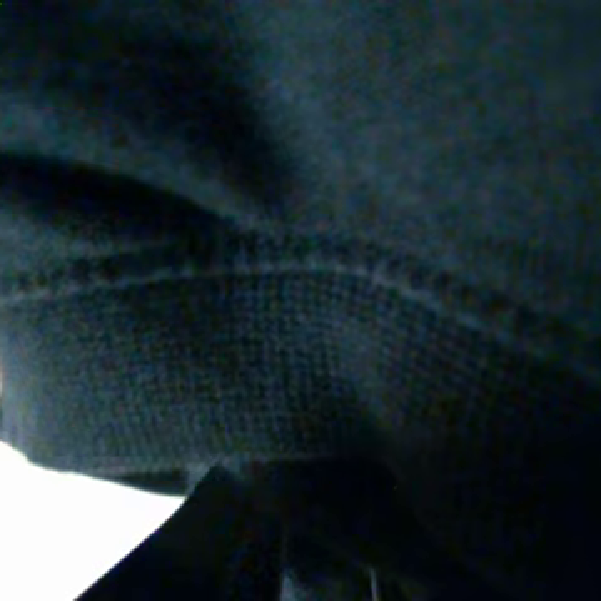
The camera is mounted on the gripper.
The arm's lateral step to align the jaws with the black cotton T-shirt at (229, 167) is 1.7 centimetres left.
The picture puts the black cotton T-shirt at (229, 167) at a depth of 9.3 centimetres.
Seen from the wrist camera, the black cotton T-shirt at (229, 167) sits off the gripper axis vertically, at 5.3 centimetres up.
